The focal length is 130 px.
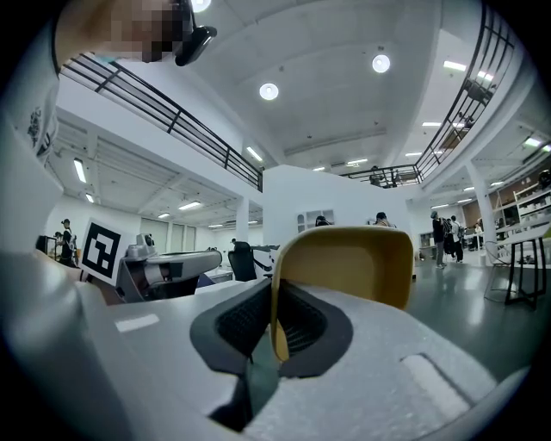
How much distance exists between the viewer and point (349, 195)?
2932 mm

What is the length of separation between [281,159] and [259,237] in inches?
154.87

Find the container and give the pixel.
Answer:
(349, 258)

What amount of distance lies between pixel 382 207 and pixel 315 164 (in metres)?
5.414

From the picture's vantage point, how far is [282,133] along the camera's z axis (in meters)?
5.259

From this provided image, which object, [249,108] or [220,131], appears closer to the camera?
[220,131]

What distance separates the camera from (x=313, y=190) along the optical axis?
329.6 cm

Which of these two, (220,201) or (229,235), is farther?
(229,235)

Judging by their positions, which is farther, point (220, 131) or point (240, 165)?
point (240, 165)

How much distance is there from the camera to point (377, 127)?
4109mm

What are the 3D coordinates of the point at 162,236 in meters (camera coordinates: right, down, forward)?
(-5.655, 0.991, 5.243)

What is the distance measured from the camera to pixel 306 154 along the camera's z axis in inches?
254.66

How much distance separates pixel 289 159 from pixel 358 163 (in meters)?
3.903

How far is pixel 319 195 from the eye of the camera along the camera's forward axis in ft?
10.501

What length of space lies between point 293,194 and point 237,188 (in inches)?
58.75

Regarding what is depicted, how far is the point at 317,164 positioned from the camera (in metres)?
7.218

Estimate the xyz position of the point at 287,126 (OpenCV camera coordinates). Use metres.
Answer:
(0.514, -3.855, 4.896)

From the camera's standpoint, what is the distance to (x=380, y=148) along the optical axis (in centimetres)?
522.4
